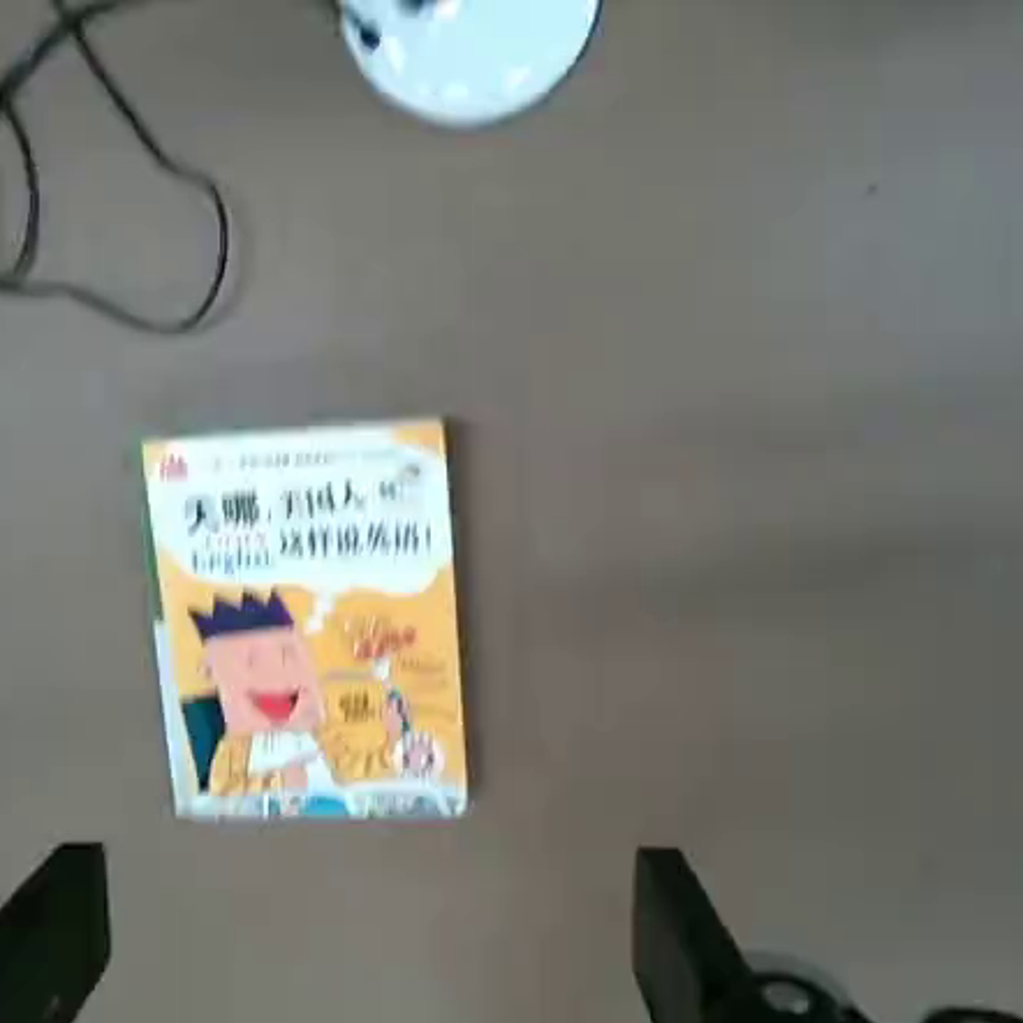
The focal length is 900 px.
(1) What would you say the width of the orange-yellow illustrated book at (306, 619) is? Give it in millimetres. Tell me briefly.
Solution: To fit around the orange-yellow illustrated book at (306, 619), the fingers should spread 184 millimetres.
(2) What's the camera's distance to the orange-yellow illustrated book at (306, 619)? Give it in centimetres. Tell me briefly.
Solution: The orange-yellow illustrated book at (306, 619) sits 52.8 centimetres from the camera.
